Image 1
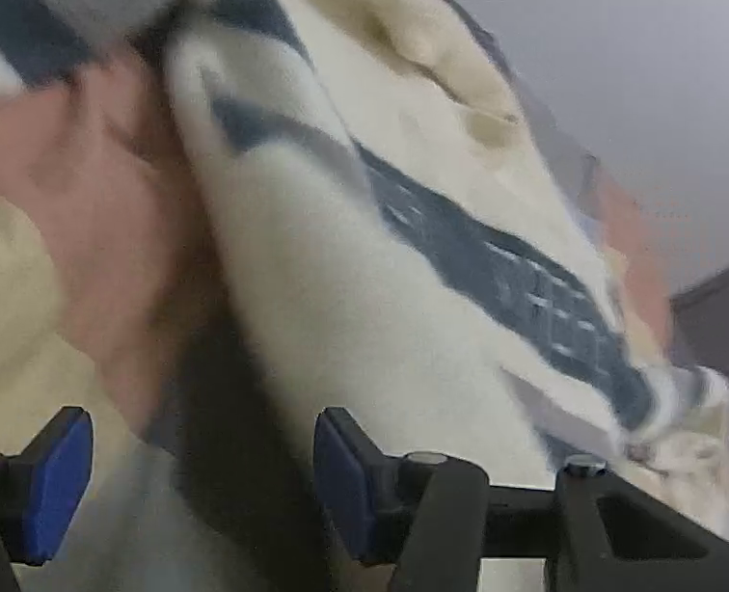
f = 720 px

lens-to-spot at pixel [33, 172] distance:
21.9 centimetres
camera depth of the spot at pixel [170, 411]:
23.2 centimetres
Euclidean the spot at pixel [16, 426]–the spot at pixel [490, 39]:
79.6 centimetres
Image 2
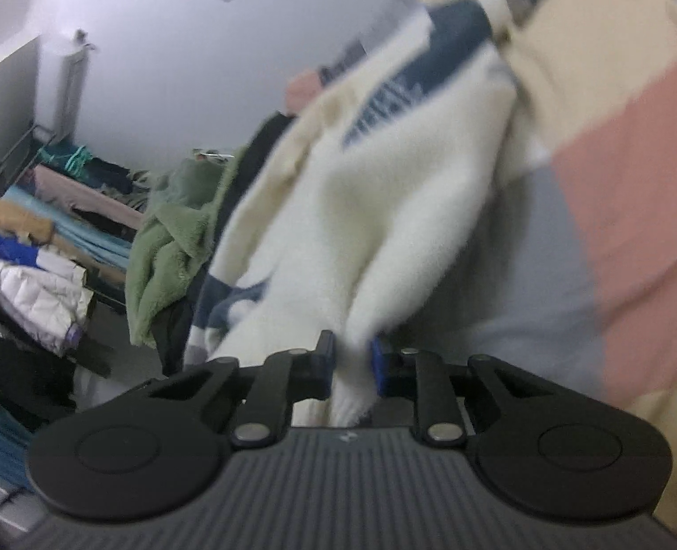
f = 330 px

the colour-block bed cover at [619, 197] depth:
12.7 centimetres
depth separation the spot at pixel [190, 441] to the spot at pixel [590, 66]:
10.3 centimetres
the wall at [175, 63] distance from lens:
138.5 centimetres
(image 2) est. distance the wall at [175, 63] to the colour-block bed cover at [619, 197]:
197.3 centimetres
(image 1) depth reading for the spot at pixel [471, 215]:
48.6 centimetres
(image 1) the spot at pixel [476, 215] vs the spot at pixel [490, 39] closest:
The spot at pixel [476, 215]
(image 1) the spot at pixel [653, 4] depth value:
163.2 centimetres
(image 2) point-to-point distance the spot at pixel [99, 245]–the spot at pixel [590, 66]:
188.9 centimetres
